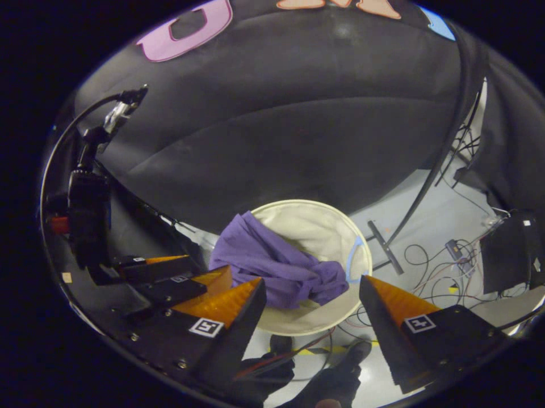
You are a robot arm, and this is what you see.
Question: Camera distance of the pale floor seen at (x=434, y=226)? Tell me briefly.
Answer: About 751 millimeters from the camera.

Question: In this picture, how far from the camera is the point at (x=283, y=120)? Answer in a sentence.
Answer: It's 449 millimeters away.

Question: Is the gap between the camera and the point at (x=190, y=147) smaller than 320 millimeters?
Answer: No

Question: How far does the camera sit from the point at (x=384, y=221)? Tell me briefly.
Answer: Looks like 891 millimeters.

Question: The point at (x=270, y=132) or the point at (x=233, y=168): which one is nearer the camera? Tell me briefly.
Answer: The point at (x=270, y=132).

